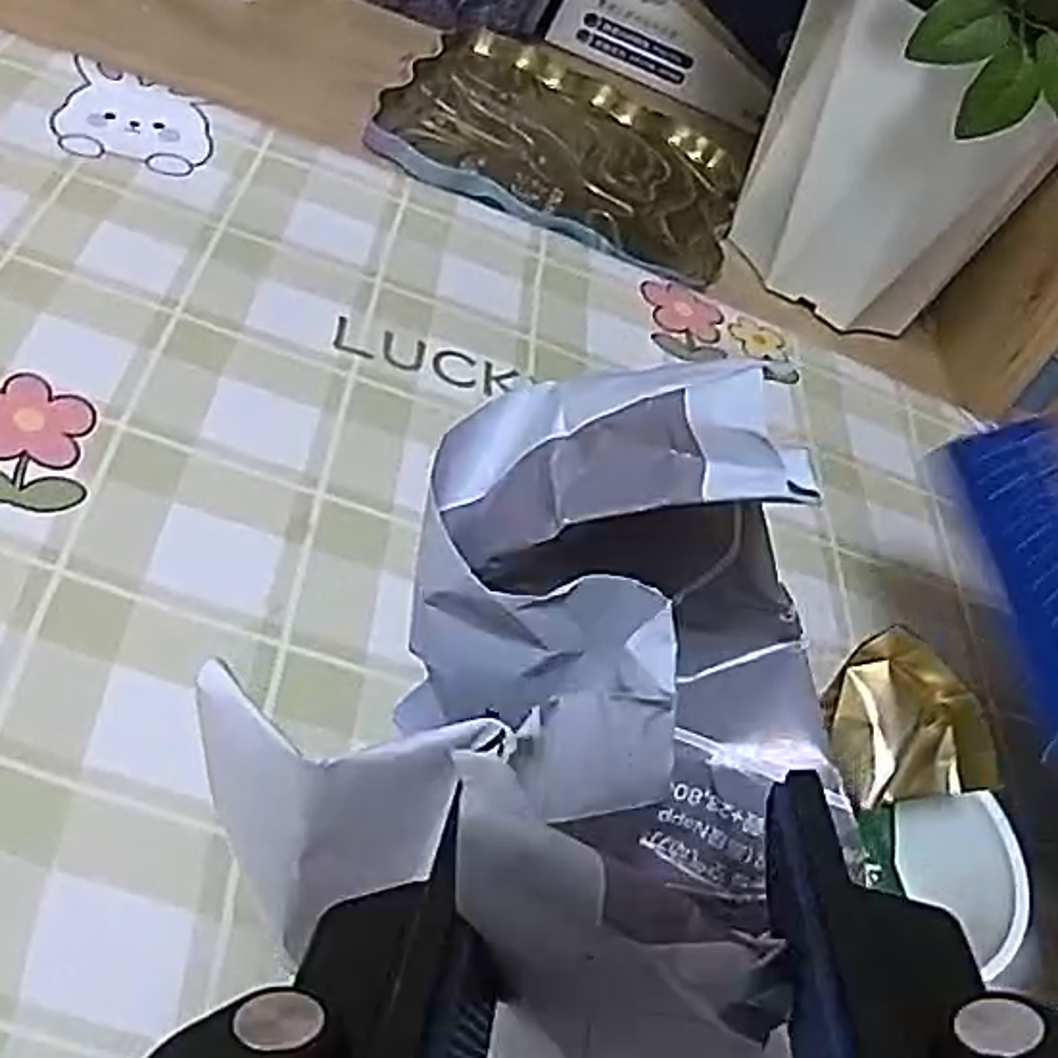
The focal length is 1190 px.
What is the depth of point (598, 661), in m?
0.126
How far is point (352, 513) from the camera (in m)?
0.359
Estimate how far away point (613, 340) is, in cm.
50.0
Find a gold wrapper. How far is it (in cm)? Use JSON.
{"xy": [911, 732], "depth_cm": 29.3}
